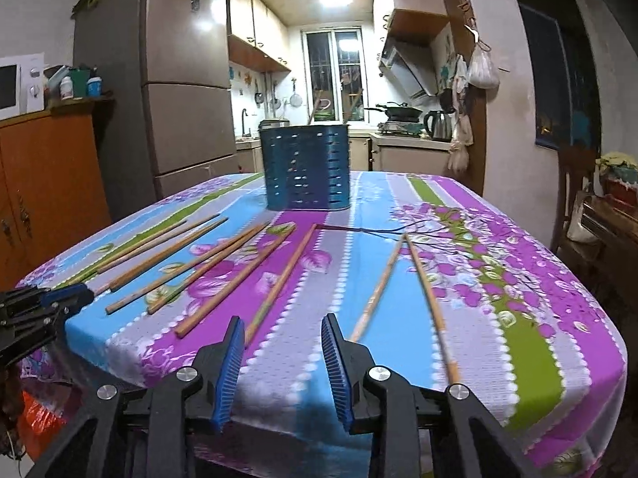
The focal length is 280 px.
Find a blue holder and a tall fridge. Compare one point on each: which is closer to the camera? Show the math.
Blue holder: pixel (305, 161), depth ≈ 41.7 cm
Tall fridge: pixel (152, 36), depth ≈ 67.7 cm
Comparison: 41.7 < 67.7
Closer: blue holder
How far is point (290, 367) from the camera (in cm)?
15.8
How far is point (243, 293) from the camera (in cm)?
24.1
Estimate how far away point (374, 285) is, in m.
0.233
